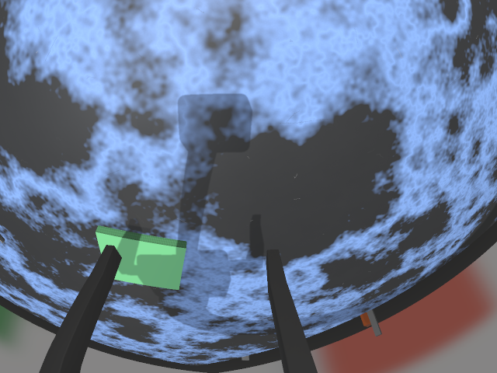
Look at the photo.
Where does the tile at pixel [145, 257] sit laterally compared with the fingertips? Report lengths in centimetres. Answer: For the tile at pixel [145, 257]: 5cm left.
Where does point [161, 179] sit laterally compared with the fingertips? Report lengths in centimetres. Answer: For point [161, 179]: 2cm left.
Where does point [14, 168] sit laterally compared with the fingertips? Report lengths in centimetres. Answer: For point [14, 168]: 14cm left.
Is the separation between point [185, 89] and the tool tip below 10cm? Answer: Yep
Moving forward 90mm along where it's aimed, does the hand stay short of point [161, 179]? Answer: Nope
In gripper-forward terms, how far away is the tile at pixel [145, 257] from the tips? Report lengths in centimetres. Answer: Roughly 3cm.
